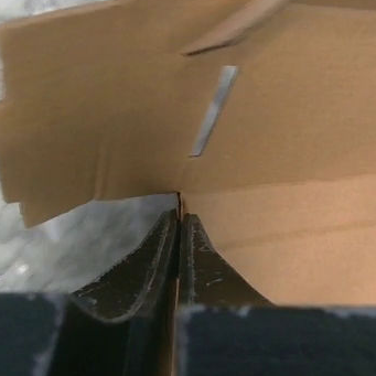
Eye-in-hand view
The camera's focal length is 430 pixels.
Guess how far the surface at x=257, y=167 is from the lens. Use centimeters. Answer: Close to 15.2 centimeters.
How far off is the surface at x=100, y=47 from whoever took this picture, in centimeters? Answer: Roughly 8.6 centimeters from the viewpoint.
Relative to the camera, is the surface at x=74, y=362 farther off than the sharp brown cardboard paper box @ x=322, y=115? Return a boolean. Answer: False
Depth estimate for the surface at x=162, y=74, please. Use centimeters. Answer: The camera is 10.0 centimeters from the surface at x=162, y=74.
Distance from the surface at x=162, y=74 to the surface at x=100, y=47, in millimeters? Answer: About 18 millimeters apart.
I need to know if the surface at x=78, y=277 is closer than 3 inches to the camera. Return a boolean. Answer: False
